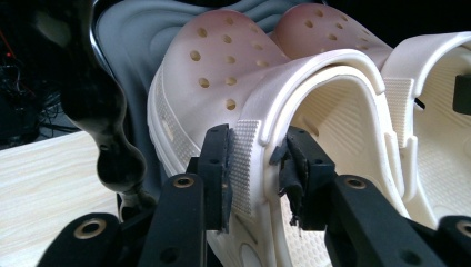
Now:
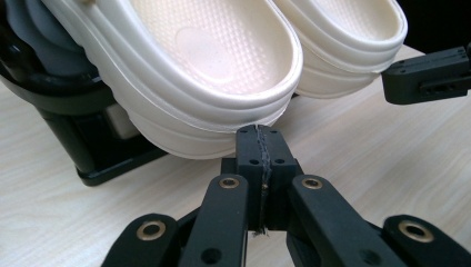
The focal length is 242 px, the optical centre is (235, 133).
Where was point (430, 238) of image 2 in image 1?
on the gripper
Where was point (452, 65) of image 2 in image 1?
moved
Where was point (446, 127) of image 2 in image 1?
out of view
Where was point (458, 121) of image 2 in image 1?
out of view
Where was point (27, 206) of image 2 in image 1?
out of view
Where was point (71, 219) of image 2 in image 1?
out of view
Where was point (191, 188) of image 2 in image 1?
out of view
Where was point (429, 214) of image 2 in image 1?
out of view
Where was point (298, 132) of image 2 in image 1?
out of view
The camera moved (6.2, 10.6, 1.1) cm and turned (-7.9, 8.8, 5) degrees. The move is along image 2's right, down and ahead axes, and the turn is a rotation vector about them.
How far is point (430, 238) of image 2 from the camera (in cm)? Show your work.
Match in image 1: it moves with the camera, so can't triangulate
Estimated depth ~ 5.3 cm
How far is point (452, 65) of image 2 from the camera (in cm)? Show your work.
Match in image 1: it moved, so can't triangulate
Estimated depth ~ 13.4 cm
